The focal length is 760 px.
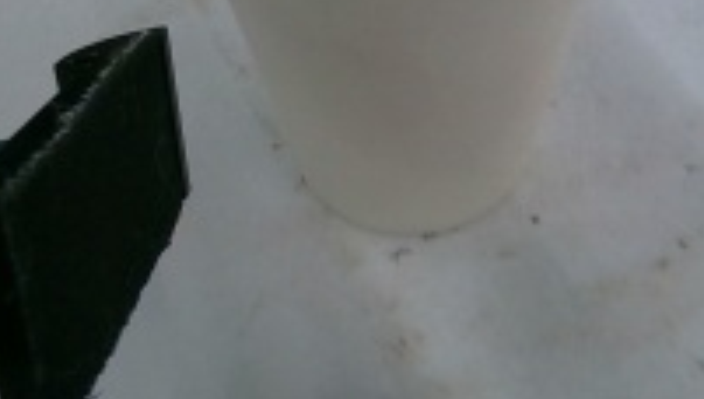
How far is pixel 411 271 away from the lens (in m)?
0.16

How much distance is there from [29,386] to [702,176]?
0.454 ft

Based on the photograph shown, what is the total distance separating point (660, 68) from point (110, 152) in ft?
0.46

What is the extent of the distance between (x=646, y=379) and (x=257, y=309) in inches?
2.93

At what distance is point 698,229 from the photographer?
0.15 meters

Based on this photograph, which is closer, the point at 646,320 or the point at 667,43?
the point at 646,320

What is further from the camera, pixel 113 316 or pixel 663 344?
pixel 663 344

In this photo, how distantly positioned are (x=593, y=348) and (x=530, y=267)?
0.065 ft

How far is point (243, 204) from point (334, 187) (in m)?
0.03

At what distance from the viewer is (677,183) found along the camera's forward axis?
16.1 cm

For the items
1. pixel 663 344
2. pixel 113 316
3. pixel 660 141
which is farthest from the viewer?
pixel 660 141

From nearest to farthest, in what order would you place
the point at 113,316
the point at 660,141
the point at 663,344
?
the point at 113,316 → the point at 663,344 → the point at 660,141

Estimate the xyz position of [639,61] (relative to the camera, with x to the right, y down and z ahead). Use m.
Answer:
(0.071, -0.034, 0.180)

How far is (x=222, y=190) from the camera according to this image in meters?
0.17

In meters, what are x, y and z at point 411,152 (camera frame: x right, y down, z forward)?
(0.010, -0.008, 0.129)

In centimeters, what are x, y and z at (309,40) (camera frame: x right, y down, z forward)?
(-0.6, -2.2, 10.6)

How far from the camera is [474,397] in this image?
0.14 m

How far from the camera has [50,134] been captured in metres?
0.08

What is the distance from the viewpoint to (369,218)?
6.18 inches

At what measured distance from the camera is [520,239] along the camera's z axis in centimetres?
15.7

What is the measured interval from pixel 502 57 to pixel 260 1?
0.04 metres

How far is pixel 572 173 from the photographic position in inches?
6.48

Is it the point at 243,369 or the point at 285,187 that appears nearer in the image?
the point at 243,369
